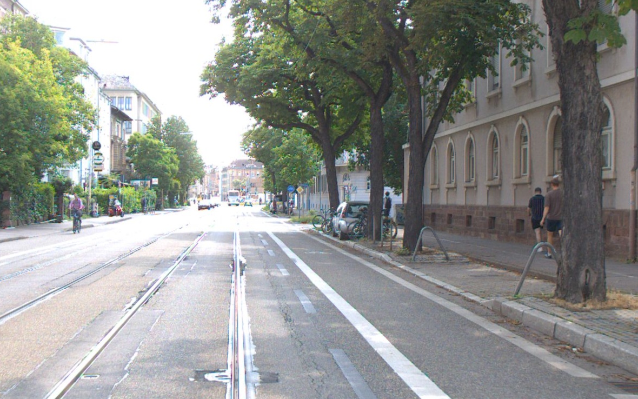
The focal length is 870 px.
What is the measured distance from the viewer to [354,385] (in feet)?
24.2

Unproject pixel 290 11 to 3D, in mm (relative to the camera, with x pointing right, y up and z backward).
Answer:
(-980, 5992, -29123)

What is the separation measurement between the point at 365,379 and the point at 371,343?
6.36 feet

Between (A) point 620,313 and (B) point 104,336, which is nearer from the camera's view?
(B) point 104,336

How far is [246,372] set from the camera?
25.8 feet

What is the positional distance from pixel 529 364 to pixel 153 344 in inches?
152

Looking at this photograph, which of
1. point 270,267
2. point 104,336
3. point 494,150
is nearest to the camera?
point 104,336

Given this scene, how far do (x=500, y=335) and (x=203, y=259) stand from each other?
12243 mm

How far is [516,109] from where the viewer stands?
28602mm

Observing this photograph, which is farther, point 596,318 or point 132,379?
point 596,318

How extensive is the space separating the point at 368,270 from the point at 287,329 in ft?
30.0

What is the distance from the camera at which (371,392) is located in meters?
7.12

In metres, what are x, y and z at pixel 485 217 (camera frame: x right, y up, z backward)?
(5.99, -0.62, -32.07)

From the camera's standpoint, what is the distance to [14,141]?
140 ft

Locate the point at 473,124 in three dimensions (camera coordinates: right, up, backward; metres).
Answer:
(5.84, 2.72, -33.58)

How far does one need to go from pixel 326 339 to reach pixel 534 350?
2266 mm

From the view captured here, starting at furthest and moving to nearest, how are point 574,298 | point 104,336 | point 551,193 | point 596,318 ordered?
point 551,193, point 574,298, point 596,318, point 104,336

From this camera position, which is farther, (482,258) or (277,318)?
(482,258)

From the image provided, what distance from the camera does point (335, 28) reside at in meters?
29.1

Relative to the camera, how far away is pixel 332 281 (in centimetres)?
1662

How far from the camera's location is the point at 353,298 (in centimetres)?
1395

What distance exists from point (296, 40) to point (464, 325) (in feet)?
62.9

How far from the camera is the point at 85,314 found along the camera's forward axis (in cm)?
1137
